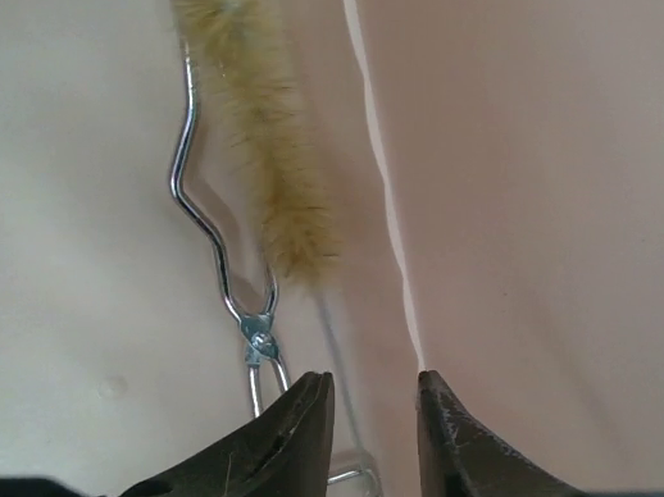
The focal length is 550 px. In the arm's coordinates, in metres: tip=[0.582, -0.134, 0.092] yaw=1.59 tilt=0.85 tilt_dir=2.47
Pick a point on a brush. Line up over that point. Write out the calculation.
Brush: pixel (226, 10)
Spot straight below the gripper: (278, 329)
Gap right in the picture: about -0.016 m
Gap up in the picture: about 0.102 m
Picture right, in the arm's axes = (cos(yaw), sin(yaw)) = (cos(1.59), sin(1.59)) = (-0.019, 1.000)
Picture up, in the arm's axes = (-sin(yaw), cos(yaw)) = (-1.000, -0.019)
Move = gap right * picture right + gap up * picture up = -0.016 * (-0.019, 1.000) + 0.102 * (-1.000, -0.019) = (-0.102, -0.018) m
Goal = tip + move = (0.582, -0.134) + (-0.102, -0.018) = (0.480, -0.152) m
Distance to move = sqrt((-0.102)^2 + (-0.018)^2) = 0.104 m
Lined up already (within 0.02 m)? 0.104 >= 0.02, so no
